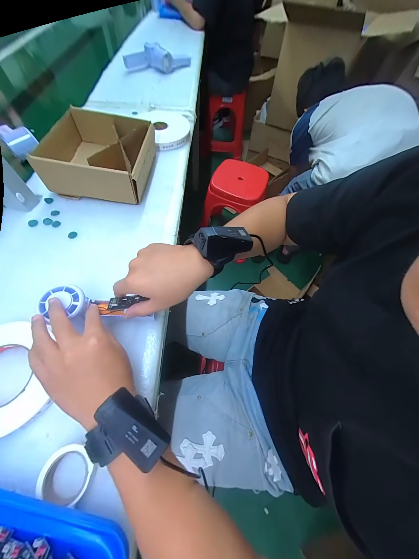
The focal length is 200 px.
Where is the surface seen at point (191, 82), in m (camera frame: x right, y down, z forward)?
(-0.064, -0.700, 0.712)

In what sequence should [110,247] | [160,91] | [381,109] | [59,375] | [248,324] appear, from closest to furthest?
1. [59,375]
2. [110,247]
3. [248,324]
4. [381,109]
5. [160,91]

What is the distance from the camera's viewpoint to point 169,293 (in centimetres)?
25.0

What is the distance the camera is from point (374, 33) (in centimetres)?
104.4

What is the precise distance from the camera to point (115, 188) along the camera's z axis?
396mm

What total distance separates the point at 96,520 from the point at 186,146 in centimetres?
68.8

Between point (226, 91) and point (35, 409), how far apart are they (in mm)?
1864

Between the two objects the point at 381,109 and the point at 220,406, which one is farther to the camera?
the point at 381,109

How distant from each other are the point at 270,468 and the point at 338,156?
2.687ft

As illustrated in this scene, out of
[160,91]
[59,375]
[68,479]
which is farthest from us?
[160,91]

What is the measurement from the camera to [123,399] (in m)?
0.188

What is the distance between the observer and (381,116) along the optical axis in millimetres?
594

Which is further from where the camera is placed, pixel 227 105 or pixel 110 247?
pixel 227 105

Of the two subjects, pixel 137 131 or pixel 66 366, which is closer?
pixel 66 366

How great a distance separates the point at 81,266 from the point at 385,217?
450 mm

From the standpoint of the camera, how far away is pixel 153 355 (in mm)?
299

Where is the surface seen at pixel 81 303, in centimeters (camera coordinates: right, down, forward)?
(-17.8, 3.3, 27.8)

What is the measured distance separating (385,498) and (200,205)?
1500 millimetres

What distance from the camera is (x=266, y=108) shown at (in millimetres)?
1421

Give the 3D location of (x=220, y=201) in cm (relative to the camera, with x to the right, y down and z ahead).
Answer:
(5.3, -37.2, 95.6)

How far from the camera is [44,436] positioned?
9.86 inches

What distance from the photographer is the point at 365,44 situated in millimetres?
1064

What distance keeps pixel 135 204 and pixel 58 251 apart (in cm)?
17.4
